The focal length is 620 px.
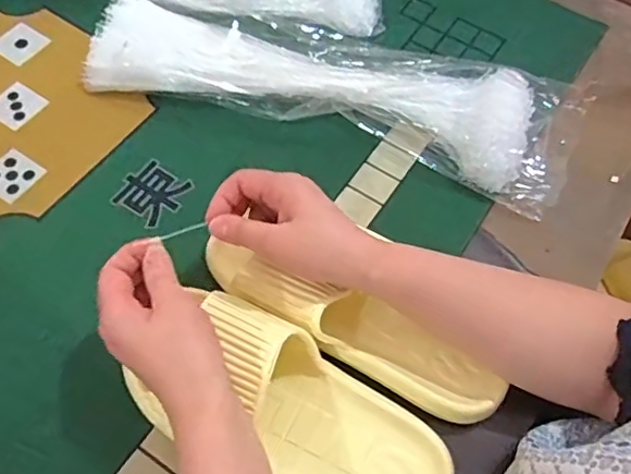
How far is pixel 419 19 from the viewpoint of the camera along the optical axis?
66.7cm

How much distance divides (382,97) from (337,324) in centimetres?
22.8

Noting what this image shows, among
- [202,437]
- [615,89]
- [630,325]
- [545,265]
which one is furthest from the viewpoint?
[615,89]

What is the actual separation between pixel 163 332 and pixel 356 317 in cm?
16.1

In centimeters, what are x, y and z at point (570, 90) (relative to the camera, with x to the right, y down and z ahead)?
(23.9, -13.7, 55.9)

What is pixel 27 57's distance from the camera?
65.3 centimetres

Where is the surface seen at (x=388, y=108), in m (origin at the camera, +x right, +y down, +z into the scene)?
(0.071, -0.124, 0.589)

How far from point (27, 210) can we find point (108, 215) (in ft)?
0.230

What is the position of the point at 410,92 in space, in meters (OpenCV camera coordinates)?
(0.091, -0.138, 0.581)

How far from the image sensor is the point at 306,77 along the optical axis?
2.008ft

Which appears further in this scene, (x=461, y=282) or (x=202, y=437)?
(x=461, y=282)

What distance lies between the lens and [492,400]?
1.503 feet

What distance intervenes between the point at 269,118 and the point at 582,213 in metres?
0.311

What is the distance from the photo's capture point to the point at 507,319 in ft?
1.436

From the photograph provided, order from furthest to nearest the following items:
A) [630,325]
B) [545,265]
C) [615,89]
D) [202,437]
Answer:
[615,89] → [545,265] → [630,325] → [202,437]

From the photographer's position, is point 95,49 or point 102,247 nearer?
point 102,247

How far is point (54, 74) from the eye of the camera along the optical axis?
64.3cm

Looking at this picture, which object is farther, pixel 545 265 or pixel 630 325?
pixel 545 265

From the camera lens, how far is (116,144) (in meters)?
0.603

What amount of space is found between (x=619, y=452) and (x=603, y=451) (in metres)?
0.011

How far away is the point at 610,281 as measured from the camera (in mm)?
1012

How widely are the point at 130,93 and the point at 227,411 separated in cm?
35.9

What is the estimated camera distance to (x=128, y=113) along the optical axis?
61.6cm
